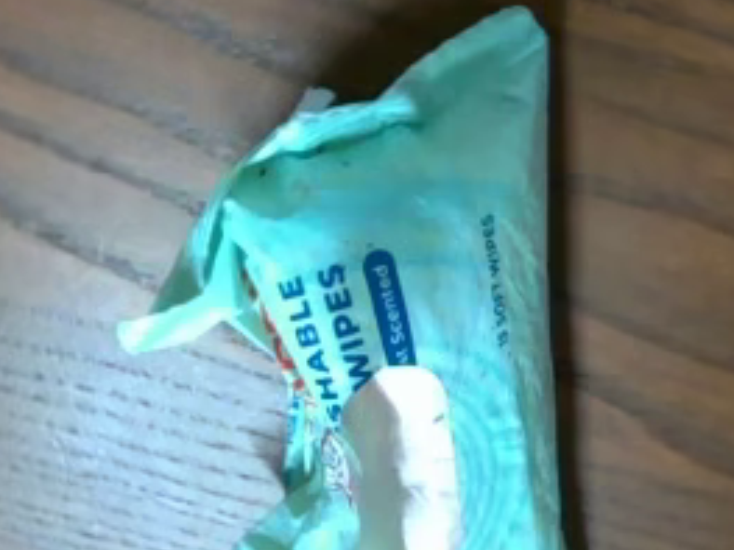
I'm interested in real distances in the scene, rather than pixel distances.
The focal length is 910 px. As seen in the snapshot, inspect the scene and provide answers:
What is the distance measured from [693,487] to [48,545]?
139 millimetres

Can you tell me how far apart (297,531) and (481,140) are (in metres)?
0.080

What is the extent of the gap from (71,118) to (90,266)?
0.028 m

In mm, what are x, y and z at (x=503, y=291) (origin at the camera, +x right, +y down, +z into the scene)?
(21, 3, 139)

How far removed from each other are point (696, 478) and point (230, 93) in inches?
4.67

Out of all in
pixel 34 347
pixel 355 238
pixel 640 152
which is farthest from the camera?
pixel 34 347

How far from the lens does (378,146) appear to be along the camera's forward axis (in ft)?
0.436

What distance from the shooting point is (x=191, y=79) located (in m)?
0.163

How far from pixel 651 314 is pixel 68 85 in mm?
114

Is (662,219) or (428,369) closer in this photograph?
(428,369)

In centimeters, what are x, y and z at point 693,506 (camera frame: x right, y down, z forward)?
(6.8, 4.8, 18.2)

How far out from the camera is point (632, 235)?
0.537 feet

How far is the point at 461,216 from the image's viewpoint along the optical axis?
0.437 feet

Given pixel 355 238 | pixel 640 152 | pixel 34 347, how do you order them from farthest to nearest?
pixel 34 347 > pixel 640 152 > pixel 355 238

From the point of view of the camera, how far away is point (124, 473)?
0.193 meters

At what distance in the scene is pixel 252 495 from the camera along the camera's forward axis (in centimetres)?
19.2

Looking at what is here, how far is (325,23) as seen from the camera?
0.157m

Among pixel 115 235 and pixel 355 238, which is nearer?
pixel 355 238

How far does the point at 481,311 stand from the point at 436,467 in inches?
1.04

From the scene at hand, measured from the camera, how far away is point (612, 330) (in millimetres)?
171

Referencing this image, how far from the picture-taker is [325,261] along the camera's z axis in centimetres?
12.9

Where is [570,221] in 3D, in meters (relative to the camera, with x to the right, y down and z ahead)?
(0.038, -0.010, 0.164)

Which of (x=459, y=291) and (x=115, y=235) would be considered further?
(x=115, y=235)
